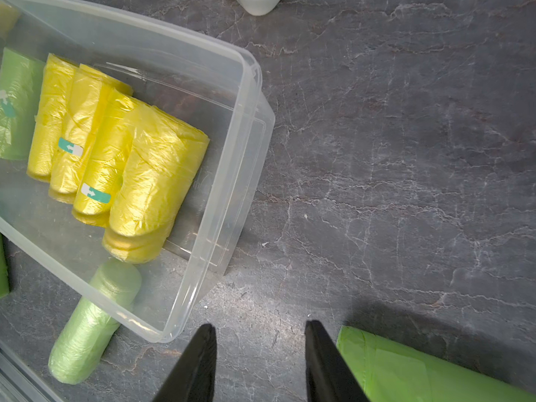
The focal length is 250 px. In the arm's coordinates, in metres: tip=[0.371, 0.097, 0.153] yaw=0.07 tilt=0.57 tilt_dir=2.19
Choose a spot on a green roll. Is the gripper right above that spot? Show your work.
Green roll: pixel (449, 387)
Going straight down, the gripper lands at: (310, 261)
Offset right in the picture: about 0.096 m
Offset up in the picture: about -0.063 m
Picture right, in the arm's axes = (cos(yaw), sin(yaw)) = (cos(0.07), sin(0.07)) = (0.998, 0.070)
Picture up, in the arm's axes = (-sin(yaw), cos(yaw)) = (-0.070, 0.998)
Move = offset right * picture right + offset up * picture up = 0.096 * (0.998, 0.070) + (-0.063) * (-0.070, 0.998) = (0.100, -0.056) m
Goal = tip + move = (0.371, 0.097) + (0.100, -0.056) = (0.471, 0.041) m
Distance to move = sqrt(0.100^2 + (-0.056)^2) = 0.115 m
Lined up (within 0.02 m)? 0.115 >= 0.02, so no
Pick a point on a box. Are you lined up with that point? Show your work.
Box: pixel (246, 111)
Going straight down, the gripper lands at: (310, 261)
Offset right in the picture: about -0.029 m
Offset up in the picture: about 0.103 m
Picture right, in the arm's axes = (cos(yaw), sin(yaw)) = (cos(0.07), sin(0.07)) = (0.998, 0.070)
Picture up, in the arm's axes = (-sin(yaw), cos(yaw)) = (-0.070, 0.998)
Move = offset right * picture right + offset up * picture up = -0.029 * (0.998, 0.070) + 0.103 * (-0.070, 0.998) = (-0.036, 0.101) m
Goal = tip + move = (0.371, 0.097) + (-0.036, 0.101) = (0.335, 0.198) m
Distance to move = sqrt((-0.036)^2 + 0.101^2) = 0.107 m
Lined up (within 0.02 m)? 0.107 >= 0.02, so no
